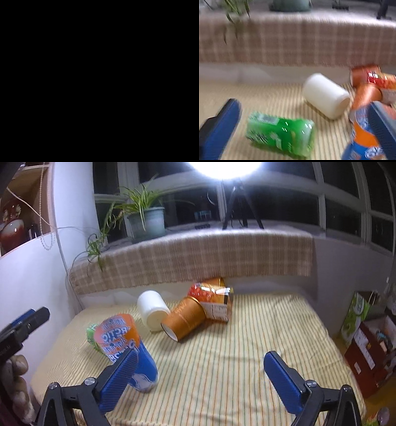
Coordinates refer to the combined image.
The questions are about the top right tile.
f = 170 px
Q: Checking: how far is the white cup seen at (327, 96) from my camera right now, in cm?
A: 35.1 centimetres.
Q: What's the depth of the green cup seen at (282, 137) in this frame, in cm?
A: 26.6 centimetres.
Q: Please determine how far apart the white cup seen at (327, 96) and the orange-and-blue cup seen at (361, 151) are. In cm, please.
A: 16.3 centimetres.
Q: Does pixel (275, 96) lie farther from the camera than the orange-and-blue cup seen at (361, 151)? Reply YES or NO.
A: YES.
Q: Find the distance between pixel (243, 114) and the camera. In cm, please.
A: 37.9 centimetres.
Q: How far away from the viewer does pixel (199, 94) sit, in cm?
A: 42.6 centimetres.
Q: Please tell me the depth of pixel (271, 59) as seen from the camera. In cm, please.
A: 46.2 centimetres.
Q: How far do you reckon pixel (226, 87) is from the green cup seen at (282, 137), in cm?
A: 28.3 centimetres.
